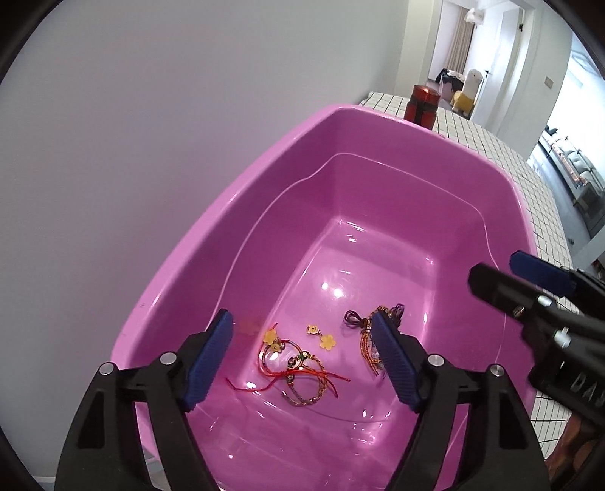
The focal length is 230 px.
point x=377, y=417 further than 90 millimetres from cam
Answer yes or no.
Yes.
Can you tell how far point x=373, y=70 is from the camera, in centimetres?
68.9
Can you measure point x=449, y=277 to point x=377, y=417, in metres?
0.210
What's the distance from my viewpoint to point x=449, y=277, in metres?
0.279
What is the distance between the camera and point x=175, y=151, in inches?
7.2
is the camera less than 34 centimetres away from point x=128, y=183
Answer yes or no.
Yes.
